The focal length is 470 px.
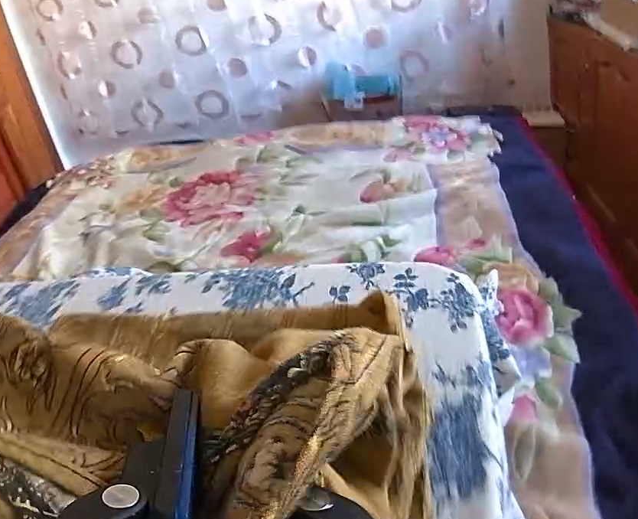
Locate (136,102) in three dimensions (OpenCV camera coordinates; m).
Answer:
(-0.797, -0.725, 1.966)

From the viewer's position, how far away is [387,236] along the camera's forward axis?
87.2 centimetres

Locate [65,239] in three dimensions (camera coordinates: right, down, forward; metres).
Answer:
(-0.607, -0.056, 1.034)

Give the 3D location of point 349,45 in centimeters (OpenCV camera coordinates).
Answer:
(15.7, -86.1, 180.0)

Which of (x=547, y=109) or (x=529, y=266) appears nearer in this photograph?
(x=529, y=266)

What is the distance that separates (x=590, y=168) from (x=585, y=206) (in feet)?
0.49

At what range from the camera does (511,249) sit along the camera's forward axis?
79.6cm

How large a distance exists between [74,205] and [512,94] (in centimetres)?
171.4

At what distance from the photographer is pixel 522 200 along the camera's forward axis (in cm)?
92.4

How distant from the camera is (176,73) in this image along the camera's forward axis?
1.89 m

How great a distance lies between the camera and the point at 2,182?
1.18 m

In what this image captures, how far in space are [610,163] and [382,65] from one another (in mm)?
965

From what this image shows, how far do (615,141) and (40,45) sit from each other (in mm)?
2379

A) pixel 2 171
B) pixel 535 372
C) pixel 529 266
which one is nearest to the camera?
pixel 535 372

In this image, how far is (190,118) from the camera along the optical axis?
6.585 feet

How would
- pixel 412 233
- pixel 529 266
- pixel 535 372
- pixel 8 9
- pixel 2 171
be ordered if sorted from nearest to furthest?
1. pixel 535 372
2. pixel 529 266
3. pixel 412 233
4. pixel 2 171
5. pixel 8 9

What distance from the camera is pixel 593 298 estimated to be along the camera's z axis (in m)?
0.65

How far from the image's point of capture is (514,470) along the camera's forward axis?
0.46 metres

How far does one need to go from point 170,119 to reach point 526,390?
1.90m

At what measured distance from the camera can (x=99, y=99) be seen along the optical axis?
6.425 feet

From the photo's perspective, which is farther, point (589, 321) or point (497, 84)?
point (497, 84)

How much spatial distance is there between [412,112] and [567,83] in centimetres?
67.7

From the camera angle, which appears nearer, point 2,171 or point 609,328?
point 609,328
